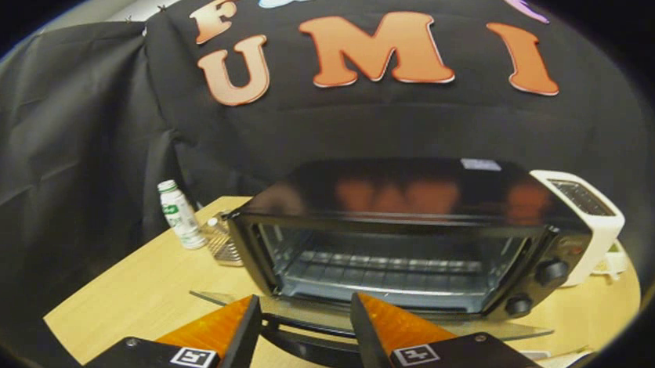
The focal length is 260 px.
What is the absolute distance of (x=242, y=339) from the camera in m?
0.09

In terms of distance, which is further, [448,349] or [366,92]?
[366,92]

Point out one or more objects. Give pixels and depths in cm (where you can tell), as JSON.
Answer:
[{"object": "white pop-up toaster", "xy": [601, 230]}, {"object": "green label", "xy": [180, 214], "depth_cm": 52.7}, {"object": "clear ribbed glass dish", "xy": [224, 243]}, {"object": "wire rack", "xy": [394, 271]}, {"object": "black toaster oven", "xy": [410, 232], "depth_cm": 20.4}, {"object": "wooden table", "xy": [143, 294], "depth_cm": 37.1}]

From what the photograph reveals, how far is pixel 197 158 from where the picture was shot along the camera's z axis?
1010 mm

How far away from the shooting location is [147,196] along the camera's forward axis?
0.92 metres

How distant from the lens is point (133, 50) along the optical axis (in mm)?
737

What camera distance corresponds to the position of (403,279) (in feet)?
1.05

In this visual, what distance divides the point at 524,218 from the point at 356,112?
587 millimetres

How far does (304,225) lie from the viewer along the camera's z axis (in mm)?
240

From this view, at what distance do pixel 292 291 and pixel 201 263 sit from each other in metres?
0.28

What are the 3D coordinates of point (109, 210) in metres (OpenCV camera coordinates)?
(-0.870, 0.091, 0.750)

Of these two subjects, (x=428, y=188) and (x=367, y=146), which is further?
(x=367, y=146)

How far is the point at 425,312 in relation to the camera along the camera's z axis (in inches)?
10.31

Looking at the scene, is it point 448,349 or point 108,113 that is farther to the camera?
point 108,113

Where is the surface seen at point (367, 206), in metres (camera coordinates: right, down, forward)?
(0.038, 0.024, 0.244)

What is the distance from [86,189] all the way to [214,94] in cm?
64.9

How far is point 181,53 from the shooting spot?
76.2 centimetres

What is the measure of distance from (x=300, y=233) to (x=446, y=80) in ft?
1.86
